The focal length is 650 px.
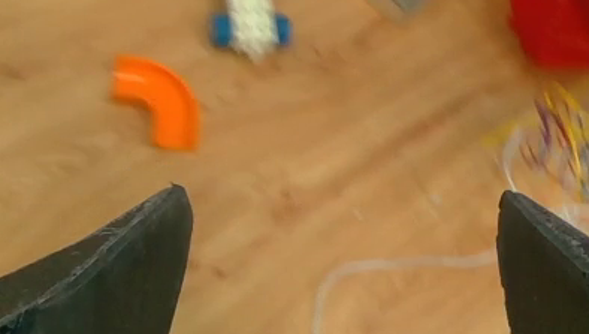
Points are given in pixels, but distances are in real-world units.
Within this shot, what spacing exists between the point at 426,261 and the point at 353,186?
0.270 feet

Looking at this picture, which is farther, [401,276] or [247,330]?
[401,276]

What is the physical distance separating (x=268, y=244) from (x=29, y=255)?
16.0 cm

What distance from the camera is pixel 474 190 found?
541mm

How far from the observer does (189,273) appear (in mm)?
462

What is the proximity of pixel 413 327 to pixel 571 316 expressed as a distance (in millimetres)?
402

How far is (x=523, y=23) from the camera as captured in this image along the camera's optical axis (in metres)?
0.59

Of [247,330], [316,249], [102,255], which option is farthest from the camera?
[316,249]

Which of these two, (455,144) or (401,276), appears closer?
(401,276)

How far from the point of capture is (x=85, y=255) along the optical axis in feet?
0.34

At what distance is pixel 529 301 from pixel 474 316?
40.2 centimetres

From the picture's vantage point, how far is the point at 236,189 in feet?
1.61

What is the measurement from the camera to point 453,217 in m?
0.53

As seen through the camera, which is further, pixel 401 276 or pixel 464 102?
pixel 464 102

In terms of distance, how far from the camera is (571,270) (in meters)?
0.10

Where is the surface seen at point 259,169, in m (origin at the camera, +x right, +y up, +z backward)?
(-0.026, -0.002, -0.501)

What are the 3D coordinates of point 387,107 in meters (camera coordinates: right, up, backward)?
(0.081, 0.051, -0.548)

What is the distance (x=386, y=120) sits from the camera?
0.54 meters

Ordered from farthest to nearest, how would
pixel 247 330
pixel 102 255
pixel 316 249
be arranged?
pixel 316 249
pixel 247 330
pixel 102 255

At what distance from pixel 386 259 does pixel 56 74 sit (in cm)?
28.4

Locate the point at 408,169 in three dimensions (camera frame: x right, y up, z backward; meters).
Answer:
(0.096, -0.002, -0.532)

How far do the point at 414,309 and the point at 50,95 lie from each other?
313mm

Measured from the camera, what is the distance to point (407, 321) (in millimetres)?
488
